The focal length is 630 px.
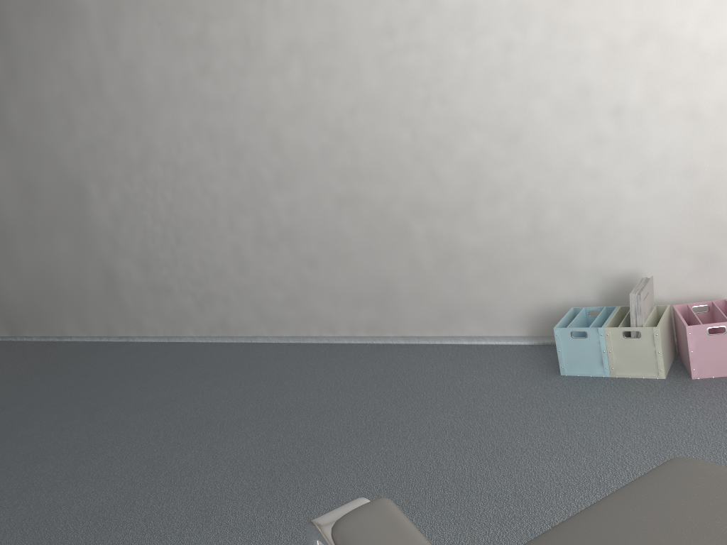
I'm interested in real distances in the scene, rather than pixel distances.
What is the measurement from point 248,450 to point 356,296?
1173mm

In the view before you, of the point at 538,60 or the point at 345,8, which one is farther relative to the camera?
the point at 345,8

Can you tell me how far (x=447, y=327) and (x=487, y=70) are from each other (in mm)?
1199

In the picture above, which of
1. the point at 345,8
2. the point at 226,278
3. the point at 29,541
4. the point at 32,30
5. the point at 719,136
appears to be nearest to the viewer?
the point at 29,541

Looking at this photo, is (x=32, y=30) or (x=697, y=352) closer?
(x=697, y=352)

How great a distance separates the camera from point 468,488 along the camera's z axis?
71.1 inches

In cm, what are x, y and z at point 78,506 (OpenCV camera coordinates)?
(-100, 82, 222)

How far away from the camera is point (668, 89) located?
2.26 m

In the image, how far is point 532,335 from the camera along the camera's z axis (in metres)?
2.82

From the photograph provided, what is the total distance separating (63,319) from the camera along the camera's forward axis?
5077mm

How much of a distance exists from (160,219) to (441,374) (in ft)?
7.43

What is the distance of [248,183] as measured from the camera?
352 centimetres

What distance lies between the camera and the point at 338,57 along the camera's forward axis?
297 cm

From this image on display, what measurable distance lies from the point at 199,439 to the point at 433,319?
4.02 ft

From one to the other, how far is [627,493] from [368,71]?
2.48m

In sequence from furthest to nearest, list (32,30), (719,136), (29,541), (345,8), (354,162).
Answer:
(32,30) > (354,162) > (345,8) > (719,136) > (29,541)

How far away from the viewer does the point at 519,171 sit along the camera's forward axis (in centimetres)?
265

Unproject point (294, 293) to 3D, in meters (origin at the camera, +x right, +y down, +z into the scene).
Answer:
(-0.39, 0.12, 3.57)

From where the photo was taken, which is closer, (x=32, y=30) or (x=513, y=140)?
(x=513, y=140)

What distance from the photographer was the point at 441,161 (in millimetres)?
2830

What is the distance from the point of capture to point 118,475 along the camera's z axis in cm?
239

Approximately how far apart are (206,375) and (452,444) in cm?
174

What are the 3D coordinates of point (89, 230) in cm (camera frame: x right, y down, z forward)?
(-196, -30, 452)
